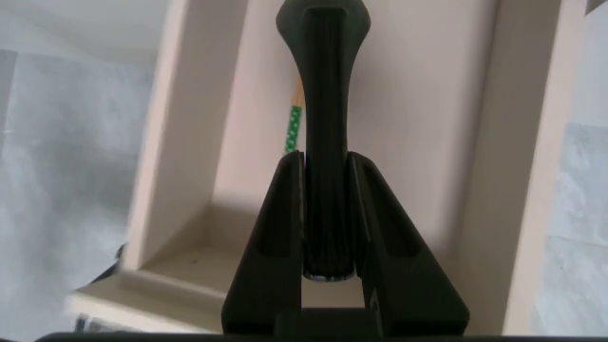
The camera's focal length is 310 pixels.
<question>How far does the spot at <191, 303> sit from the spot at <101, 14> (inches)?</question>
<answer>approx. 15.3 in</answer>
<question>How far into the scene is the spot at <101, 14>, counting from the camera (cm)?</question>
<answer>approx. 41.0 cm</answer>
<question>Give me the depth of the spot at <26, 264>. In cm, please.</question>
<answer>approx. 96.8 cm</answer>
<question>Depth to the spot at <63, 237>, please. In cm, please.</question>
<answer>approx. 94.4 cm</answer>
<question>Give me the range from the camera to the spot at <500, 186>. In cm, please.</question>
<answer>approx. 30.2 cm</answer>
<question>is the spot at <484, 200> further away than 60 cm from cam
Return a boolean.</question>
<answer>false</answer>
